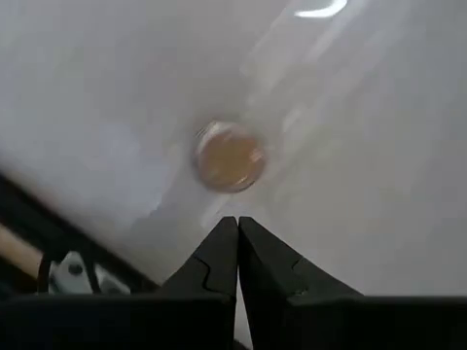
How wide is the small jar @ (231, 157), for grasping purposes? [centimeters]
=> 5.0 centimeters
